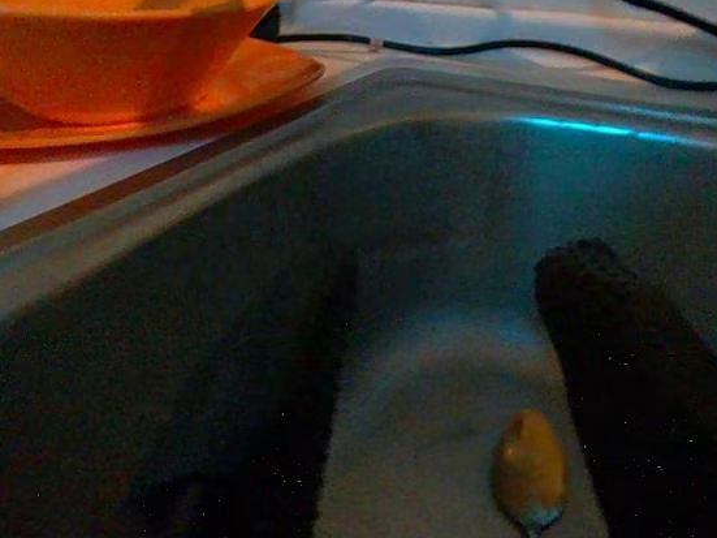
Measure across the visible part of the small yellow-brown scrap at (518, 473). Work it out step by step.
True size ~ 4.3 cm
Endpoints: (491, 473), (568, 473)
Apparent size = 568 - 491 = 77 px
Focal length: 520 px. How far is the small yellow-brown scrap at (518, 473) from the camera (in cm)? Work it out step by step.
Depth = focal length * true size / apparent size = 520 * 4.3 / 77 = 29.0 cm
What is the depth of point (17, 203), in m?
0.193
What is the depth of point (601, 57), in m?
0.342
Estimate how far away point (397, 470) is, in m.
0.292
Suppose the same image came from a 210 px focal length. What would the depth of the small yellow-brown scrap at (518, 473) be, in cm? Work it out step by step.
Depth = focal length * true size / apparent size = 210 * 4.3 / 77 = 11.7 cm
